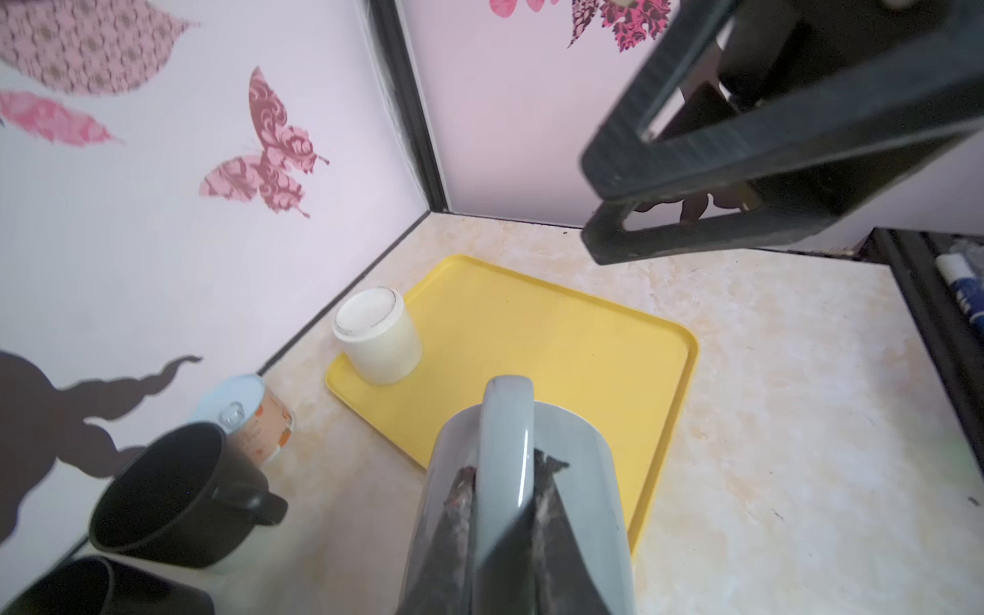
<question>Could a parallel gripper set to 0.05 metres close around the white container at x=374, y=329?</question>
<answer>No.</answer>
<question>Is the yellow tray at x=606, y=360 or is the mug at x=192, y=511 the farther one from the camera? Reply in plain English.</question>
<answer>It would be the yellow tray.</answer>
